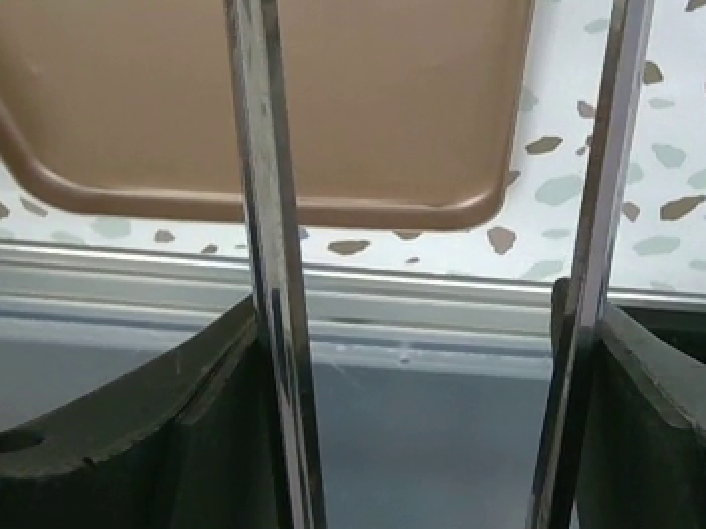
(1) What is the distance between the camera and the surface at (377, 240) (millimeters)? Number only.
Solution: 342
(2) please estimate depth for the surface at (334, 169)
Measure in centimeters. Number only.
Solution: 30.3
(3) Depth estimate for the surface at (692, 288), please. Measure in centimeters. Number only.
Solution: 35.1
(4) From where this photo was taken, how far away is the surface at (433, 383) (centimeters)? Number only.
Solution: 44.6
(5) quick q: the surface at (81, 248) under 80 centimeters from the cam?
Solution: yep
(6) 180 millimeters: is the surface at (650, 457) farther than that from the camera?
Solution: nope
